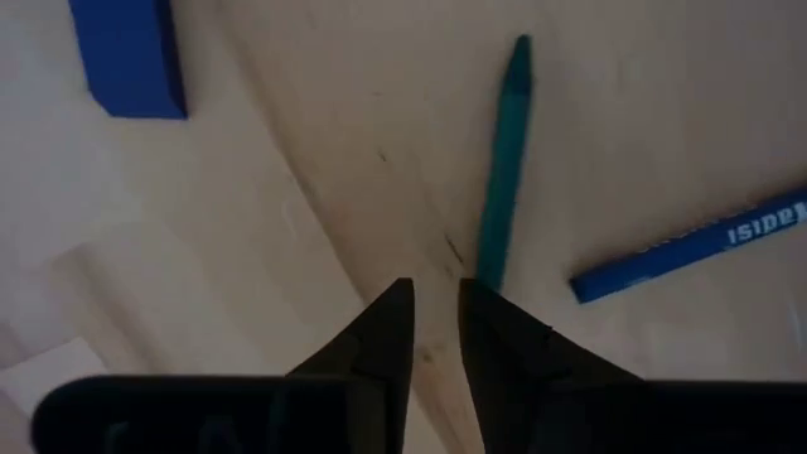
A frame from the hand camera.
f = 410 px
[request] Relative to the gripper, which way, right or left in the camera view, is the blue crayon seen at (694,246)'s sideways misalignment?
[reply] Right.
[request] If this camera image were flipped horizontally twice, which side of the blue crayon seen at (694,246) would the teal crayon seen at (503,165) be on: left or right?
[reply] Left.
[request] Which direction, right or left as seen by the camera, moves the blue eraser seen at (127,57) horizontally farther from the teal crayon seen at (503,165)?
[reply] Left.
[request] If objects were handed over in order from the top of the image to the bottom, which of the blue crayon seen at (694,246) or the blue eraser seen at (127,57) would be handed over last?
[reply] The blue crayon.
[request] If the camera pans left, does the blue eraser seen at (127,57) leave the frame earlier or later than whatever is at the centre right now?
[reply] Later.
